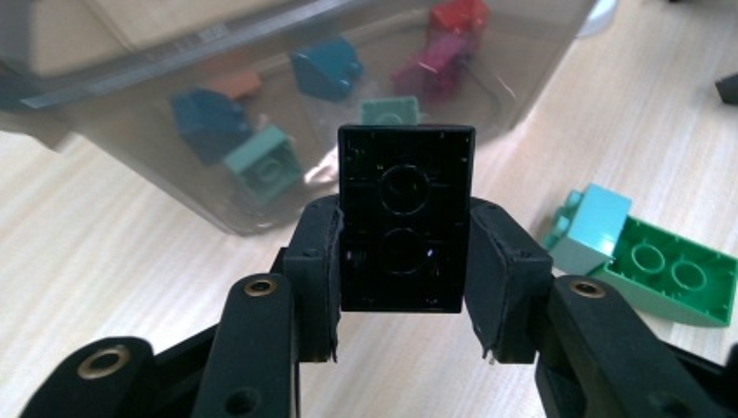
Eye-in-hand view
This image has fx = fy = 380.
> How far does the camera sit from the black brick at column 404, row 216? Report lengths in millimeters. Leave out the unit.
95
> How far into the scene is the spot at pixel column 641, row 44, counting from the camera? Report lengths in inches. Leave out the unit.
10.0
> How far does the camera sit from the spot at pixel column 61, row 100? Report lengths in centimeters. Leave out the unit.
8.4
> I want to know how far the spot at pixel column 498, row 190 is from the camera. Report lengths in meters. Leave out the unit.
0.210
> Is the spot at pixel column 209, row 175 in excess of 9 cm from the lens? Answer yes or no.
yes
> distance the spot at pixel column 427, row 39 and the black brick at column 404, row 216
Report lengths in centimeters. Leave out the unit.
6.7
